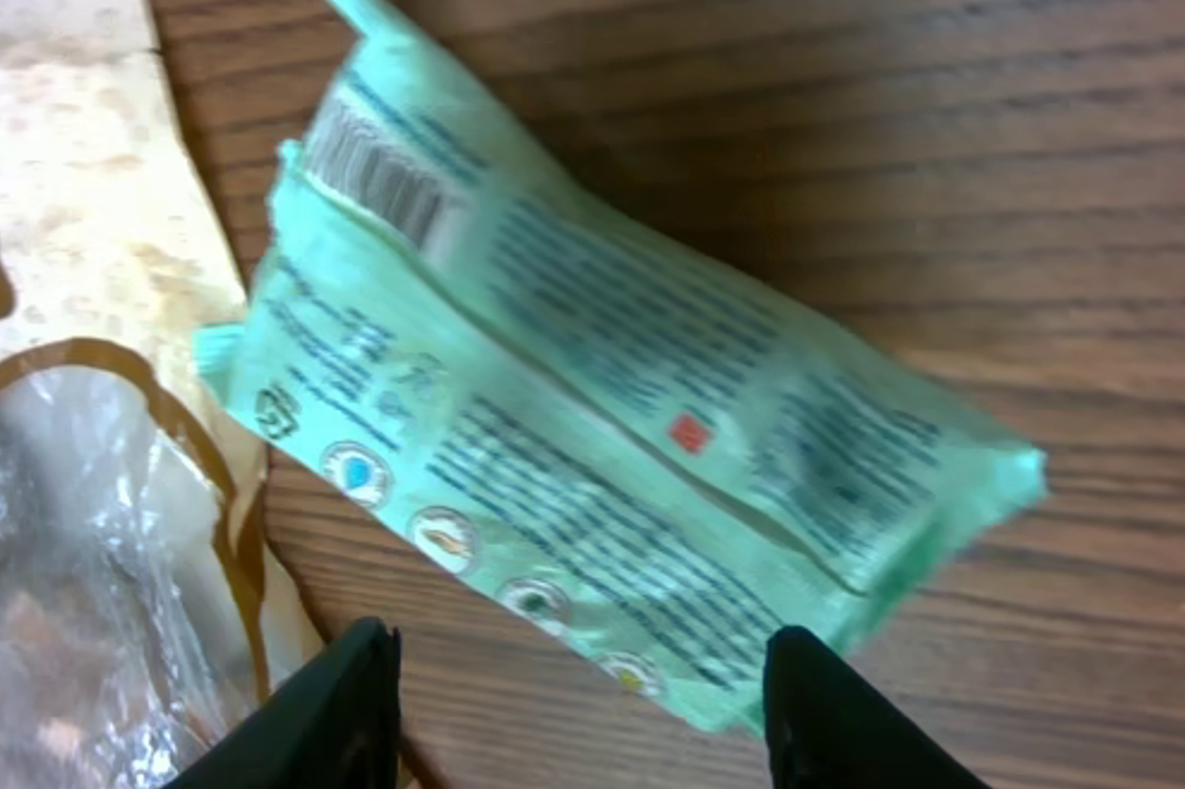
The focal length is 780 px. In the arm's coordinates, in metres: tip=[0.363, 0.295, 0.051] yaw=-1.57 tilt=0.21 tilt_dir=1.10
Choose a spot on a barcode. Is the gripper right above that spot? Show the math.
Barcode: at (356, 161)
Spot straight below the gripper: (637, 543)
Offset right in the image ≈ -0.045 m
Offset up in the image ≈ 0.057 m
Image right, in the arm's axes = (cos(yaw), sin(yaw)) = (cos(-1.57), sin(-1.57)) = (0.001, -1.000)
Image up, in the arm's axes = (-sin(yaw), cos(yaw)) = (1.000, 0.001)
Move = offset right × image right + offset up × image up = -0.045 × (0.001, -1.000) + 0.057 × (1.000, 0.001) = (0.057, 0.045) m
New position = tip + move = (0.363, 0.295) + (0.057, 0.045) = (0.420, 0.340) m
Length of the move = √(0.057² + 0.045²) = 0.073 m
Lined up (within 0.02 m)? 0.073 ≥ 0.02, so no
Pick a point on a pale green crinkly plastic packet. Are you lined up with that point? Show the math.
Pale green crinkly plastic packet: at (627, 437)
Spot straight below the gripper: (637, 543)
Offset right in the image ≈ -0.002 m
Offset up in the image ≈ 0.017 m
Image right, in the arm's axes = (cos(yaw), sin(yaw)) = (cos(-1.57), sin(-1.57)) = (0.001, -1.000)
Image up, in the arm's axes = (-sin(yaw), cos(yaw)) = (1.000, 0.001)
Move = offset right × image right + offset up × image up = -0.002 × (0.001, -1.000) + 0.017 × (1.000, 0.001) = (0.017, 0.002) m
New position = tip + move = (0.363, 0.295) + (0.017, 0.002) = (0.380, 0.297) m
Length of the move = √(0.017² + 0.002²) = 0.017 m
Lined up (within 0.02 m)? 0.017 < 0.02, so yes
